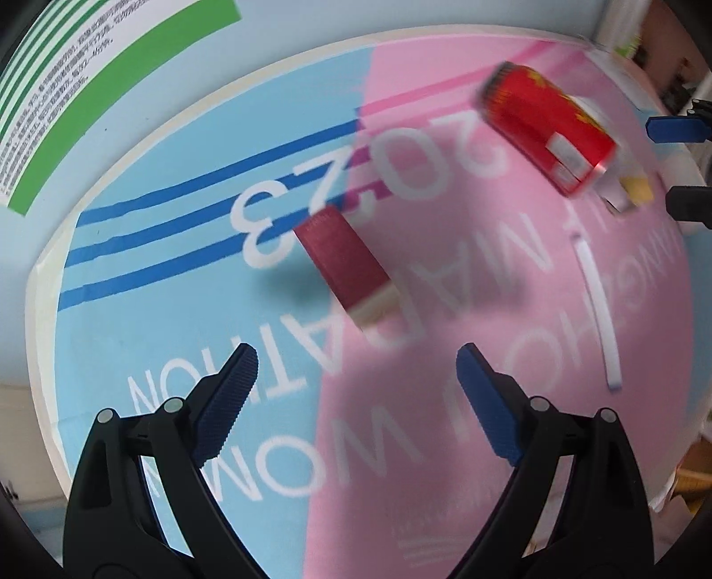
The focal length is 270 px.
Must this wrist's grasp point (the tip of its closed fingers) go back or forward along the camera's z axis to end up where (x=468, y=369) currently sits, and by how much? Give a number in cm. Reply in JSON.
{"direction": "back", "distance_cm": 3.3}

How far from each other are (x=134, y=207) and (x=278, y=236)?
0.629 ft

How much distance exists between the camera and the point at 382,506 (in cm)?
13.3

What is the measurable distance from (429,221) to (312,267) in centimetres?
8.2

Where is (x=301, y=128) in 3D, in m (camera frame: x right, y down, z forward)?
(-0.048, -0.128, 0.207)

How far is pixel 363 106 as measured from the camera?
20.7cm

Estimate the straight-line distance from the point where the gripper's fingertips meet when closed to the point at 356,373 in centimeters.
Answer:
3.5

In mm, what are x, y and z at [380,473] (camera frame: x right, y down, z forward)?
(14, 122, 140)

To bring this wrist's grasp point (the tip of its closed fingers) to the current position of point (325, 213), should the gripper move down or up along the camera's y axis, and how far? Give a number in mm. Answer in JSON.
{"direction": "up", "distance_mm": 72}

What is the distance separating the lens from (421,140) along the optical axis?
19.2 centimetres

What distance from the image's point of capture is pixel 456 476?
134mm

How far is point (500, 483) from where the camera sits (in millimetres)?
127

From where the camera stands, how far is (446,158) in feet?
0.609

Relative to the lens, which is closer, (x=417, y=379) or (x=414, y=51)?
(x=417, y=379)

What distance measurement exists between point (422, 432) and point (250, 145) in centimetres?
25.7

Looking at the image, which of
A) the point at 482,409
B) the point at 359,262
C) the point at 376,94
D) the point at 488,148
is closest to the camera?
the point at 482,409

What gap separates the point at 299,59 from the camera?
24.2cm

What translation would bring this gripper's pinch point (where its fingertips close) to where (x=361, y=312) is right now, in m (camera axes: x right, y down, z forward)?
(0.002, -0.018, 0.007)

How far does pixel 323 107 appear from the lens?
21.1 cm

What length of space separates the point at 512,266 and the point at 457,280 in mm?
42

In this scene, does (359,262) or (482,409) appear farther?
(359,262)

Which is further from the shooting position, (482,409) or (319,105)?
(319,105)

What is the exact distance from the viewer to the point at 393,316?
0.535 feet

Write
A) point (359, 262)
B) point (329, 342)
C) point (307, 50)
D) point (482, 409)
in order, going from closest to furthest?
point (482, 409) < point (359, 262) < point (329, 342) < point (307, 50)

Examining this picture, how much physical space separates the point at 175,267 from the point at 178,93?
23.9cm

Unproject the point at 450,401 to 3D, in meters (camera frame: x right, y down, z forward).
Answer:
(0.056, 0.074, 0.147)

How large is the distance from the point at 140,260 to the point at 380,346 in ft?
0.736
